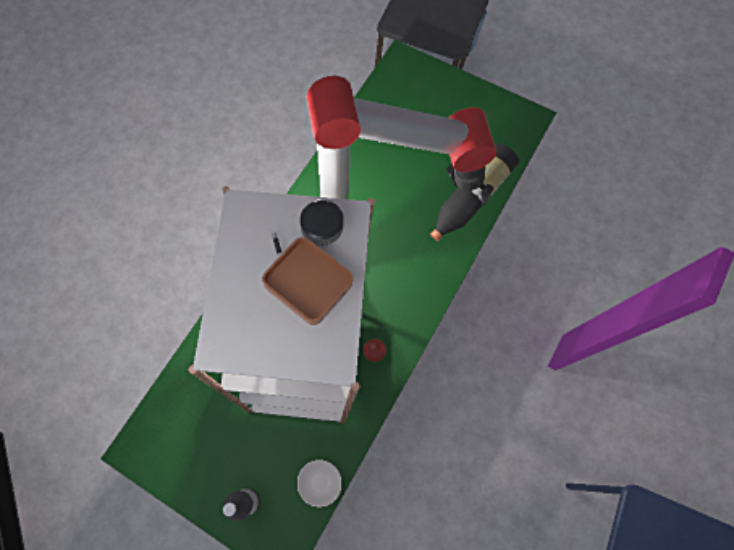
Between the can located at (322,222) and the surface at (382,390), which is nearer the lens?
The can located at (322,222).
Estimate the camera's range to the bottle located at (472,201). Measure in feet.
4.7 ft.
What is the depth value of the tray located at (307,280)? Measure in feet.
3.1 ft.
Tell me if the bowl located at (319,482) is nearer to the camera than 6 ft. Write 1 for yes and 0 for no.
1
